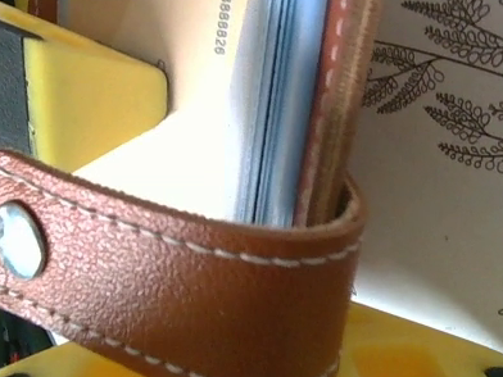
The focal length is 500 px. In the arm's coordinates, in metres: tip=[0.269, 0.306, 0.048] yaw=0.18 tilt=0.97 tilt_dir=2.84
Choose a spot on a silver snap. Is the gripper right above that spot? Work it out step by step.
Silver snap: pixel (18, 239)
Where the gripper would land: (376, 272)
Offset right in the picture ~ 0.009 m (as if seen from straight overhead; perspective puts the point's pixel left of the landing spot)
Offset up in the picture ~ 0.024 m
Picture right, in the arm's axes = (cos(yaw), sin(yaw)) = (cos(0.18), sin(0.18)) = (0.984, 0.179)
Picture up, in the arm's axes = (-sin(yaw), cos(yaw)) = (-0.179, 0.984)
Move = offset right * picture right + offset up * picture up = 0.009 * (0.984, 0.179) + 0.024 * (-0.179, 0.984) = (0.005, 0.025) m
New position = tip + move = (0.269, 0.306) + (0.005, 0.025) = (0.274, 0.331) m
Length of the move = sqrt(0.005**2 + 0.025**2) = 0.025 m
Lined up (within 0.02 m)? 0.025 >= 0.02, so no
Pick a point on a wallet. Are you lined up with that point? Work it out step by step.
Wallet: pixel (226, 310)
Where the gripper would land: (376, 272)
Offset right in the picture ~ 0.031 m (as if seen from straight overhead; perspective puts the point's pixel left of the landing spot)
Offset up in the picture ~ 0.019 m (as if seen from straight overhead; perspective puts the point's pixel below the landing spot)
Picture right, in the arm's axes = (cos(yaw), sin(yaw)) = (cos(0.18), sin(0.18)) = (0.984, 0.179)
Picture up, in the arm's axes = (-sin(yaw), cos(yaw)) = (-0.179, 0.984)
Move = offset right * picture right + offset up * picture up = 0.031 * (0.984, 0.179) + 0.019 * (-0.179, 0.984) = (0.027, 0.024) m
New position = tip + move = (0.269, 0.306) + (0.027, 0.024) = (0.296, 0.330) m
Length of the move = sqrt(0.027**2 + 0.024**2) = 0.036 m
Lined up (within 0.02 m)? 0.036 >= 0.02, so no
